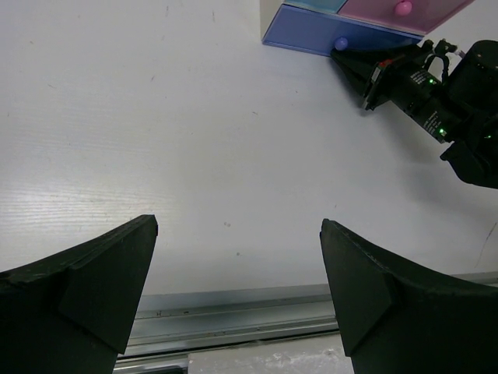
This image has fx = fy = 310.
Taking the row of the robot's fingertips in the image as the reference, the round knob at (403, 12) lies above it.
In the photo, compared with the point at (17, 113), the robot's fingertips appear lower.
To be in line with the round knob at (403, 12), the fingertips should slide 19.7 cm to the right.
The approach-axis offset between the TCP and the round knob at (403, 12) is 33.2 cm.
